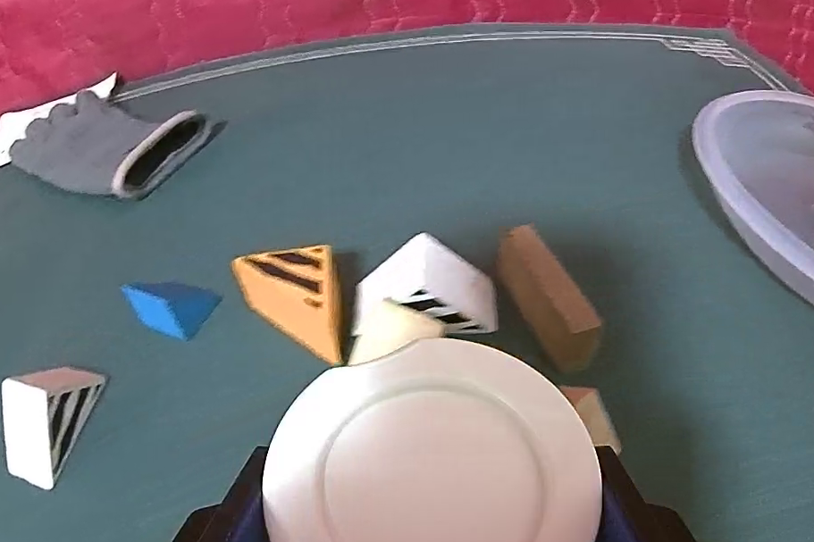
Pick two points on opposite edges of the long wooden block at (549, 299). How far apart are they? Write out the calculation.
Real size ~ 6.0 cm
Edge pixels: (505, 233), (590, 361)
Apparent size = sqrt((590 - 505)**2 + (361 - 233)**2) = 154 px
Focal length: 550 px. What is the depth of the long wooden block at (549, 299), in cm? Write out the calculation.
Distance from the camera = focal length * real size / apparent size = 550 * 6.0 / 154 = 21.4 cm
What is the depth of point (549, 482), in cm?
10.0
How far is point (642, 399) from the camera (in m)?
0.194
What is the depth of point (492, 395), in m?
0.108
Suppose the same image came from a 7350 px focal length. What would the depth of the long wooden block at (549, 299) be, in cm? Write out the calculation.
Distance from the camera = focal length * real size / apparent size = 7350 * 6.0 / 154 = 286.4 cm
